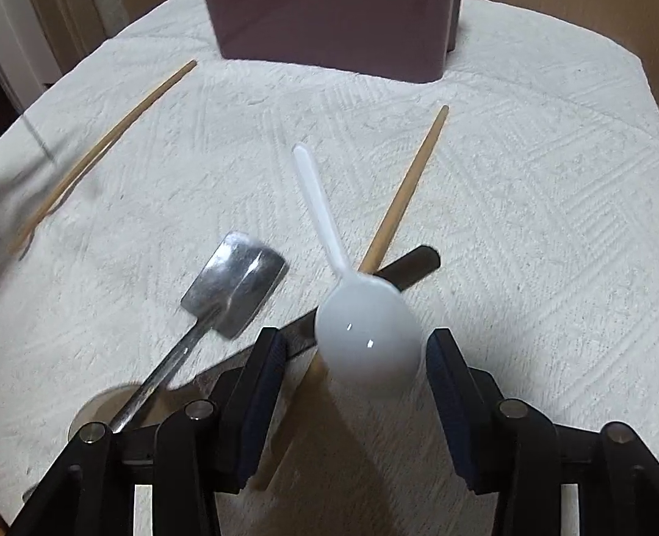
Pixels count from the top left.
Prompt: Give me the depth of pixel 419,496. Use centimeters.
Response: 10.4 cm

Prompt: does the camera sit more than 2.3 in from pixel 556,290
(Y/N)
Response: Y

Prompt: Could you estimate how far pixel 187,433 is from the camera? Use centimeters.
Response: 7.0 cm

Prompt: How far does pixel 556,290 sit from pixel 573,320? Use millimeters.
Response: 15 mm

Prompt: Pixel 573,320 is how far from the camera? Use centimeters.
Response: 12.7 cm

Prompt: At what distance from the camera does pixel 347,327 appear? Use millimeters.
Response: 132 mm

